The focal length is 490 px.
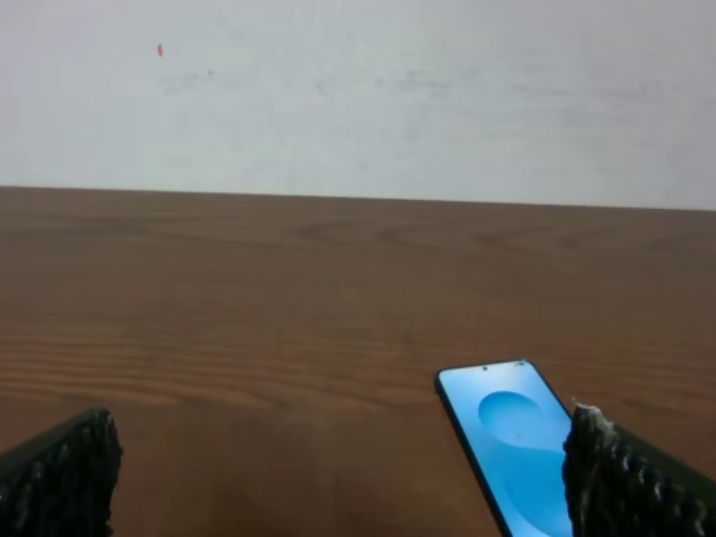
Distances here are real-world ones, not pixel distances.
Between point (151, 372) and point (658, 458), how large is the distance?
33.4 centimetres

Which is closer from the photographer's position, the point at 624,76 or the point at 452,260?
the point at 452,260

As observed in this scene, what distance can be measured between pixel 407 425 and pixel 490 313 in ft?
0.494

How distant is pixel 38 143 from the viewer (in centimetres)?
58.8

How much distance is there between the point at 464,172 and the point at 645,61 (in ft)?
0.763

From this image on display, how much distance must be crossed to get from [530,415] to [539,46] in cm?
42.1

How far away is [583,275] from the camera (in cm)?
48.6

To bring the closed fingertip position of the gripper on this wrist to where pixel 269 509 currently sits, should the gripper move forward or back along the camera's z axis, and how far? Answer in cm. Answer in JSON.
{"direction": "forward", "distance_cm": 16.5}

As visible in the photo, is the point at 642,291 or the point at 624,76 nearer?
the point at 642,291

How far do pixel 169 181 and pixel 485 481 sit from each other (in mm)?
517

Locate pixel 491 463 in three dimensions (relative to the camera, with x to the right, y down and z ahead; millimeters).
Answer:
(78, 114, 282)

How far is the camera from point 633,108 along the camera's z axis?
0.579 m

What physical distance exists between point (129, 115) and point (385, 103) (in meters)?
0.306

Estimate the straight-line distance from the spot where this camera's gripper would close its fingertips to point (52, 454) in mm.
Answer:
50

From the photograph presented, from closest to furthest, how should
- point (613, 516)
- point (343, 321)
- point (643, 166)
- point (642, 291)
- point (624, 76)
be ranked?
point (613, 516) < point (343, 321) < point (642, 291) < point (624, 76) < point (643, 166)

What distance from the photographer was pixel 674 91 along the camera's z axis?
57.0 cm

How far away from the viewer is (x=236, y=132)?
583 mm

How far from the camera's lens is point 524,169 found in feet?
2.017

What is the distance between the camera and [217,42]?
0.534 metres

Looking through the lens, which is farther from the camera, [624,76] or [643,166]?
[643,166]

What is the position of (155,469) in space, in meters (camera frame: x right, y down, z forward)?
(-0.117, 0.116, 0.277)

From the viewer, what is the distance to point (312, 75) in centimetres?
55.2

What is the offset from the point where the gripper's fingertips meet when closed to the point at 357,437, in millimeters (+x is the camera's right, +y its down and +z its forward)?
(2, 72, 208)

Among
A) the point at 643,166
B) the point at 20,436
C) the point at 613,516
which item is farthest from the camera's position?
the point at 643,166

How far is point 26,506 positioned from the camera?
0.069 metres

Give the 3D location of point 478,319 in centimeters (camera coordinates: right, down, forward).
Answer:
(10.2, 4.4, 41.4)

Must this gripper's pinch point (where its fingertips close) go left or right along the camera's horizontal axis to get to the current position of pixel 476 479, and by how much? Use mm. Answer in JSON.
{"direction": "right", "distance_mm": 71}
